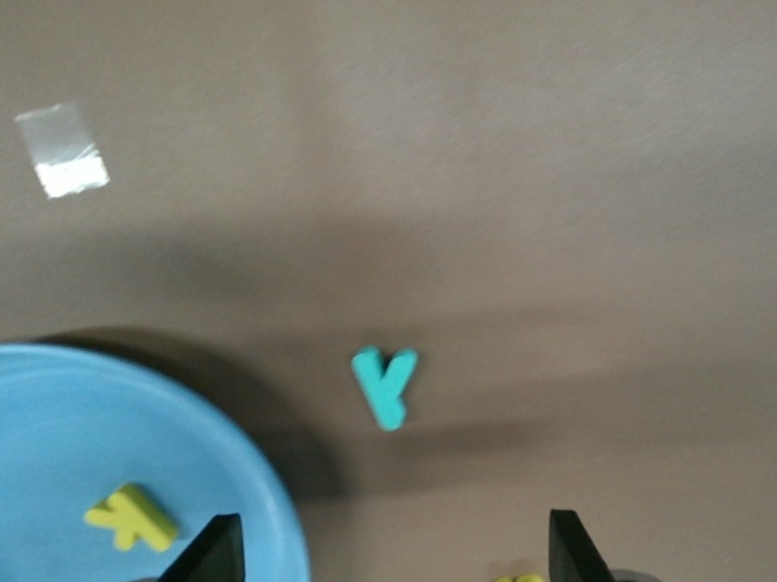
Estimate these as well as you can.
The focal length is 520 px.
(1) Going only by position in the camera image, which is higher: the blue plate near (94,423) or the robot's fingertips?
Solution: the blue plate near (94,423)
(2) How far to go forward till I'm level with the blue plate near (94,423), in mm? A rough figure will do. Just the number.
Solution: 50
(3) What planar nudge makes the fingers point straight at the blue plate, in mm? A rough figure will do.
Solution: 129 left; 18 up
